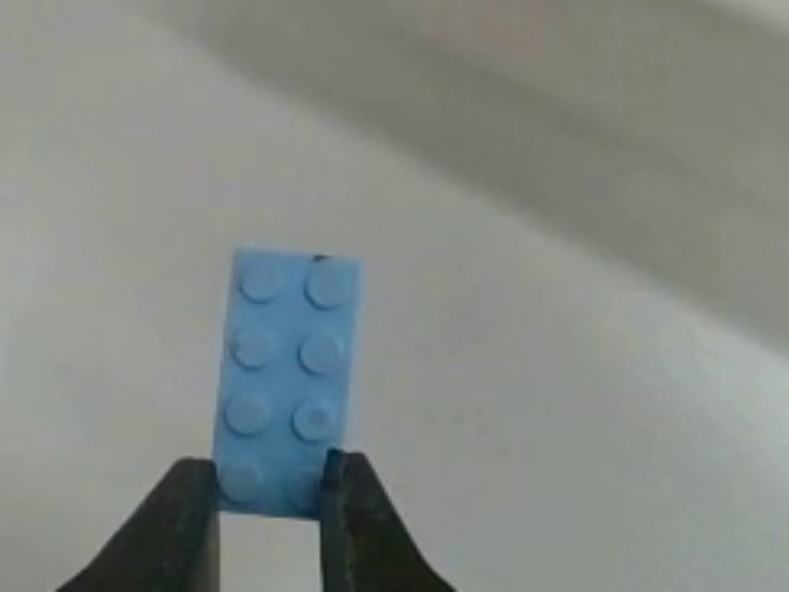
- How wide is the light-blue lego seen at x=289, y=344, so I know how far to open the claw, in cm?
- 1.5 cm
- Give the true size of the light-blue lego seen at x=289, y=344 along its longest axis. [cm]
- 3.1 cm
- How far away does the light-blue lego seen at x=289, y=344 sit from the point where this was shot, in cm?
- 15.1 cm
